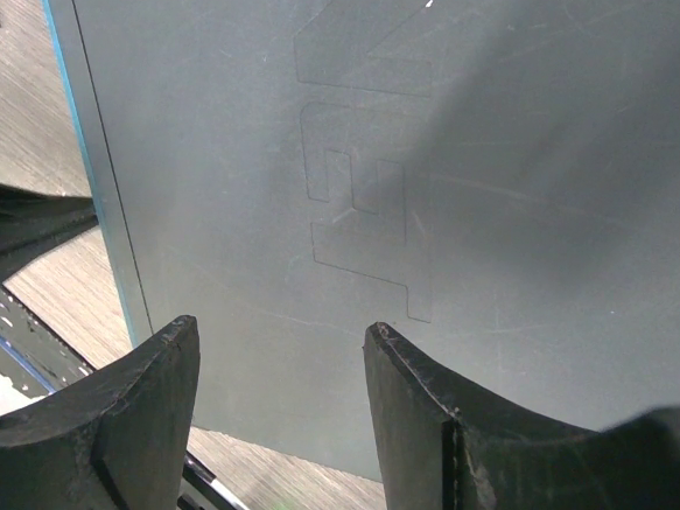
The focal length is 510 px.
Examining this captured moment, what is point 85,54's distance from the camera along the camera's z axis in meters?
0.21

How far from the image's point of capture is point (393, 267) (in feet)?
0.63

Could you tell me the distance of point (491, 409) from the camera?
0.266ft

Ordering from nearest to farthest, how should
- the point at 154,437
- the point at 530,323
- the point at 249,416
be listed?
the point at 154,437
the point at 530,323
the point at 249,416

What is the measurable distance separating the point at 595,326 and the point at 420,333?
0.194 ft

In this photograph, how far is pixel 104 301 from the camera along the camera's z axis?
0.34 metres

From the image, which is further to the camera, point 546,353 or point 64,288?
point 64,288

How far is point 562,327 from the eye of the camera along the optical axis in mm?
176

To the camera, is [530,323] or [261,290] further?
[261,290]

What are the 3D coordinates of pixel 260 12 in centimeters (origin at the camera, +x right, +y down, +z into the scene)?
(-2.8, -8.5, 17.6)

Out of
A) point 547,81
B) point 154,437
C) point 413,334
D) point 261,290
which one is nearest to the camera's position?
point 154,437

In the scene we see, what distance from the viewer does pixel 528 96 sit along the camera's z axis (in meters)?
0.15

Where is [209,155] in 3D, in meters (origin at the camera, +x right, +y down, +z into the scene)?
(-0.055, -0.041, 0.207)

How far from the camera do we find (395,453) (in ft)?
0.34

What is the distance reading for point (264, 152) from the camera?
19.6cm

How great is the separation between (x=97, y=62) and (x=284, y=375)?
16.3 cm

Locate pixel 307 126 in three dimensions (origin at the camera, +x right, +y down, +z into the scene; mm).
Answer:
(-12, -47, 185)

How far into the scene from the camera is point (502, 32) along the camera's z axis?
0.495 feet

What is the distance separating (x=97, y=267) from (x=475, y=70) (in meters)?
0.28

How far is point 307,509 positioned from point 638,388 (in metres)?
0.24

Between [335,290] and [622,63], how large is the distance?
0.393 ft

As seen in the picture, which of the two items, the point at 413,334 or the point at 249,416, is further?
the point at 249,416

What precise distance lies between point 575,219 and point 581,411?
0.233 ft
